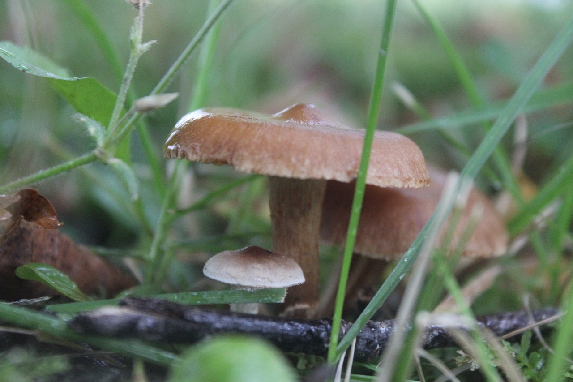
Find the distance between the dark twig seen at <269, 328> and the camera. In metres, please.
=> 0.103 metres.
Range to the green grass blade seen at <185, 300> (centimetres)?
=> 11.2 centimetres.
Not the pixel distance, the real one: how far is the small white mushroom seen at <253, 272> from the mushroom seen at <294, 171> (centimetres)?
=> 2.1 centimetres.
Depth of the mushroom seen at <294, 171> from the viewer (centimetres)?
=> 10.5 centimetres.
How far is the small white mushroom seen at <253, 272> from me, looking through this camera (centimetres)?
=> 11.4 centimetres.
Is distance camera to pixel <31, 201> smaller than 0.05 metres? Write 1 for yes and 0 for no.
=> 0
